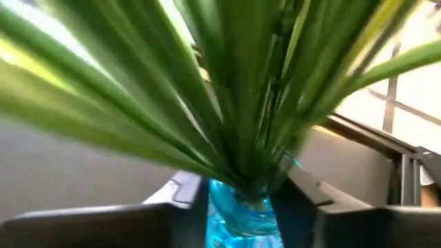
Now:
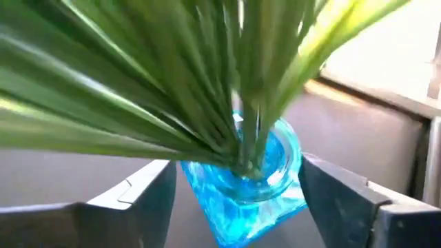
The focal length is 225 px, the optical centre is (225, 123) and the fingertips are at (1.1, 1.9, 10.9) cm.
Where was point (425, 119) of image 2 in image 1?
[395, 155]
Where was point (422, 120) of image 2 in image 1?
[392, 157]
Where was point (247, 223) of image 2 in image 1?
out of view
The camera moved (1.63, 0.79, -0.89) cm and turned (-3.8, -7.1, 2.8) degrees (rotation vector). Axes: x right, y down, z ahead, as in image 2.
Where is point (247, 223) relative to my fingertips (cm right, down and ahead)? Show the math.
In image 1: out of view, so can't triangulate
Depth ≈ 11.4 cm
Right of the camera = (x - centre x) × depth / focal length = (247 - 225) × 11.4 / 225 = 1.1 cm
Down from the camera = (y - centre y) × depth / focal length = (223 - 123) × 11.4 / 225 = 5.1 cm
From the fingertips = (right, down, depth) - fingertips = (1.1, 5.1, 11.4) - (1.1, 1.9, 10.9) = (0.0, 3.2, 0.5) cm
Would closing now pinch that exact spot? no
